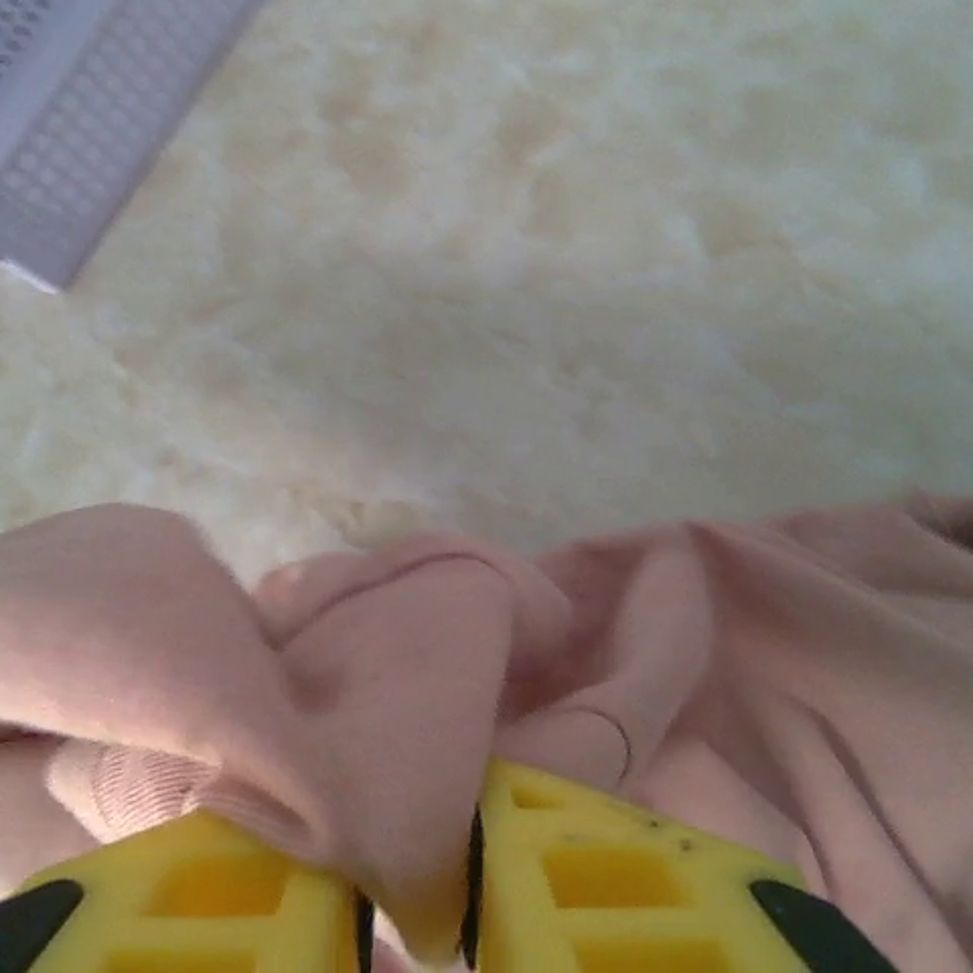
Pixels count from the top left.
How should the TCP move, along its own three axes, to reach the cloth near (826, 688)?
right: 11.4 cm, down: 7.1 cm, forward: 10.5 cm
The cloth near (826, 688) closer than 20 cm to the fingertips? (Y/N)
Y
